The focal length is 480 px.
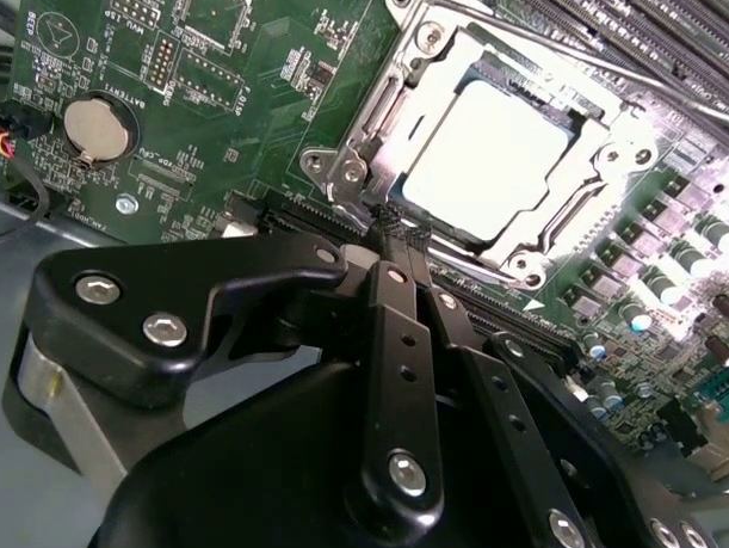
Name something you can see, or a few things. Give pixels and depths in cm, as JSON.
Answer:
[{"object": "round coin battery", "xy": [99, 130], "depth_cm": 14.8}, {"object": "cpu cover", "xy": [585, 110], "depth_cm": 14.4}]

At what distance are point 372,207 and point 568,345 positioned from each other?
10.3 centimetres

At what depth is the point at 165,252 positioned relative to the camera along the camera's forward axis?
0.087 metres

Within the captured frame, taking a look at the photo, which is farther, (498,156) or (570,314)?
(570,314)

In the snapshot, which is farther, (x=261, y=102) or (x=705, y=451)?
(x=705, y=451)

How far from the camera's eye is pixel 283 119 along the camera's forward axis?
0.152m

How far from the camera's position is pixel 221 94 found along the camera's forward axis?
14.8 cm

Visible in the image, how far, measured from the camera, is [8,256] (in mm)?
149

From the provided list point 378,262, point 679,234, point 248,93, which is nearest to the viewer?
point 378,262

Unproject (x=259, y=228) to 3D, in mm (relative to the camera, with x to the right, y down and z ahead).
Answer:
(-35, -15, 158)

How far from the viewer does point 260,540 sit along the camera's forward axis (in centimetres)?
5.4

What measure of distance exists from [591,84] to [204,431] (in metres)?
0.145

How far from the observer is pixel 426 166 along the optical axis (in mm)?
152

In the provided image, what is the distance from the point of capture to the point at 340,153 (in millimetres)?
153

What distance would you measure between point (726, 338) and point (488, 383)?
0.545 feet

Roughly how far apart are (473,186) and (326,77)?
0.190 ft

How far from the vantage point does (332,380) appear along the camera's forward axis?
3.28 inches

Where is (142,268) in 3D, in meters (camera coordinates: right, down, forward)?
(-0.038, -0.001, 0.080)
